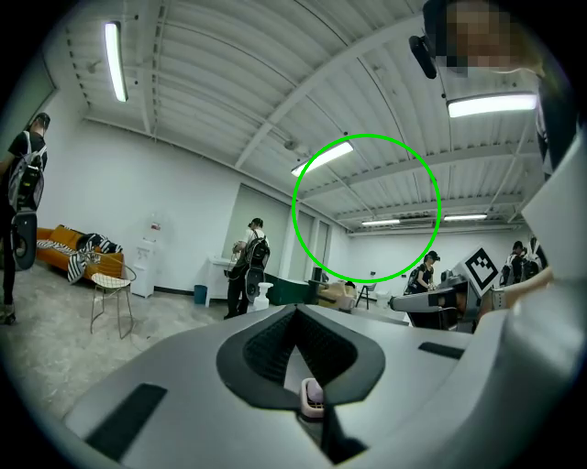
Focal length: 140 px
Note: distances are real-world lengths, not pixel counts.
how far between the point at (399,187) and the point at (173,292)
16.6 feet
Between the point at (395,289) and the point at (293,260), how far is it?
11.6 feet
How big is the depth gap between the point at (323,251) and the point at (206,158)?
7.3 feet
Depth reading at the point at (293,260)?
12.9 feet
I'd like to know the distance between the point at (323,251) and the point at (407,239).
9.6 feet
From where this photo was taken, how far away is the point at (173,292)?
6.4 feet
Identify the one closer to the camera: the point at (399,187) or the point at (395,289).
The point at (399,187)
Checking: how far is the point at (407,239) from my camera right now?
12.6 feet
